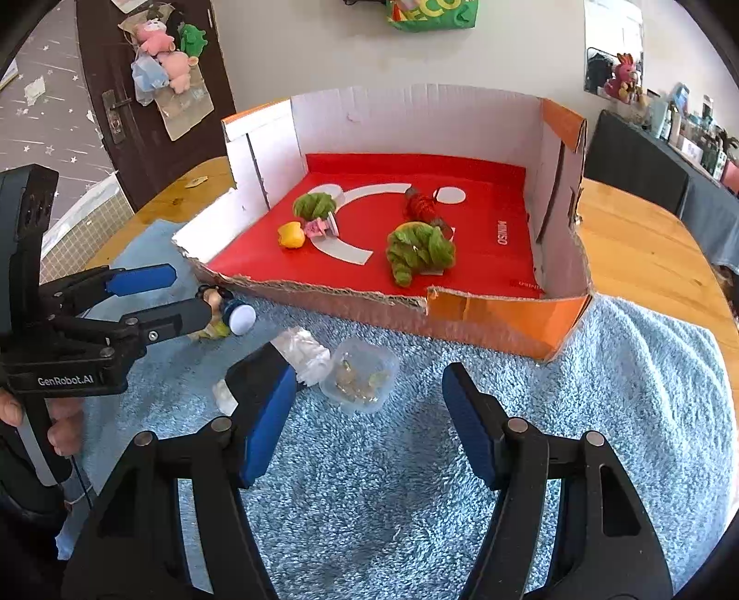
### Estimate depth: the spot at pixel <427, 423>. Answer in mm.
about 124 mm

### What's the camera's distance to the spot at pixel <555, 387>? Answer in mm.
about 121 mm

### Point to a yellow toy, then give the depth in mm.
<291, 234>, 214 mm

